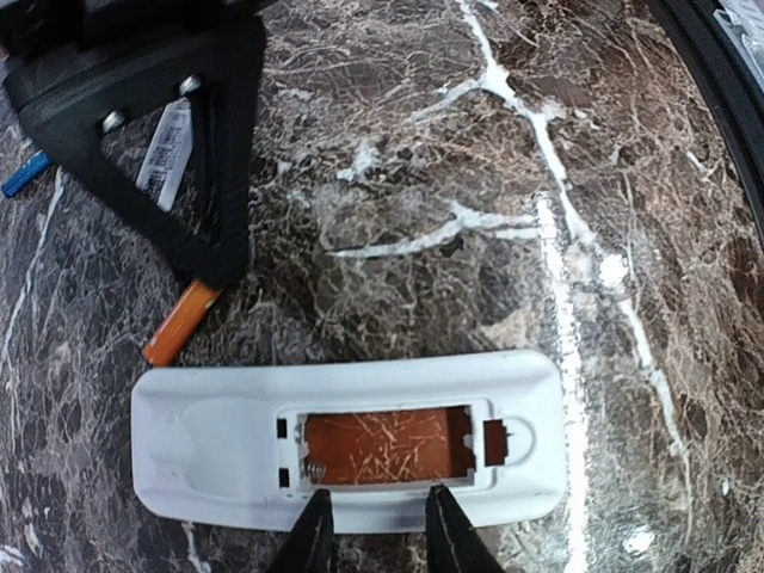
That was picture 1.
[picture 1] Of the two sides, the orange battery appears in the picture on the left.
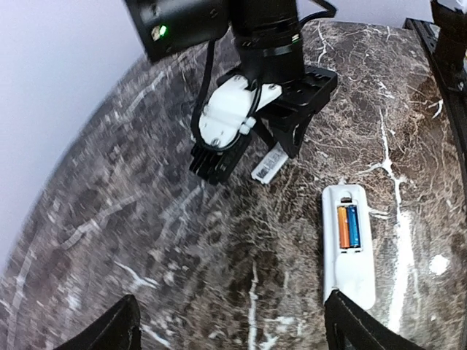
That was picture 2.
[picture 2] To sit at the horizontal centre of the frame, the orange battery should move left.
